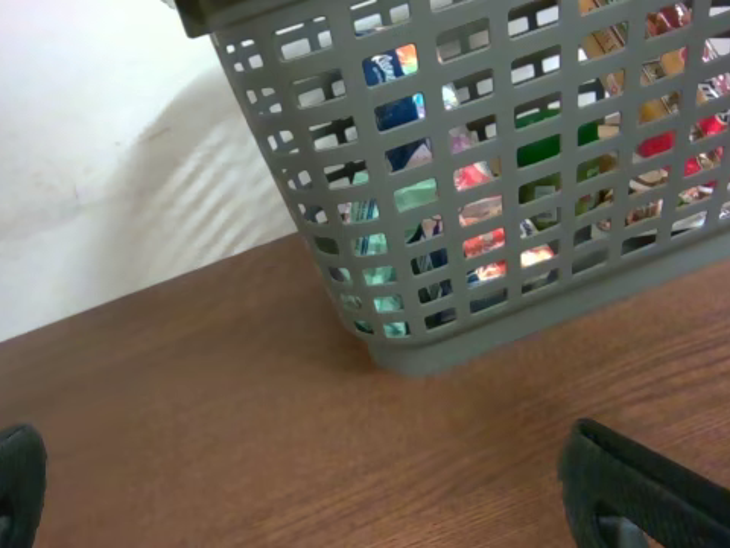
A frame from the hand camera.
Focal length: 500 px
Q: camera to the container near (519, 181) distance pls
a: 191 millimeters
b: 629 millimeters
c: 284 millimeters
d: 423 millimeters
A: c
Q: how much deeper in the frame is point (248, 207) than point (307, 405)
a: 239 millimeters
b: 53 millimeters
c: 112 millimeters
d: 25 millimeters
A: a
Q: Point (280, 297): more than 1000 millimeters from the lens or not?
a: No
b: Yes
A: a
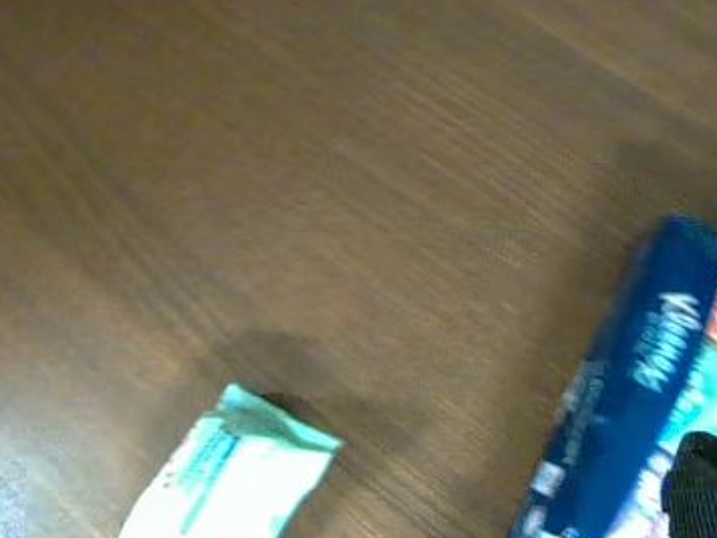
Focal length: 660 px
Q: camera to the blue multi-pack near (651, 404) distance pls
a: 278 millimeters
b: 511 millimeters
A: a
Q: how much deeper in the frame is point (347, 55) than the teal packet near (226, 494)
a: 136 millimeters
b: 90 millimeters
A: b
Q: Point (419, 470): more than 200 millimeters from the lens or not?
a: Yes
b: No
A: a
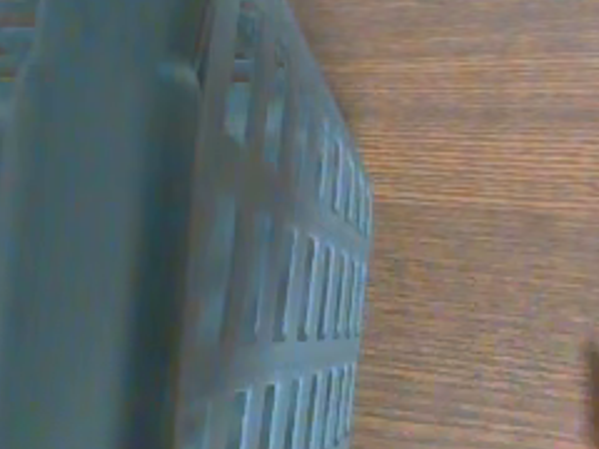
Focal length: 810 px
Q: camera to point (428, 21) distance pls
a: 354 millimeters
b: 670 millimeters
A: a
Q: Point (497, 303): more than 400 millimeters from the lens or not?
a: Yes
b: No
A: b
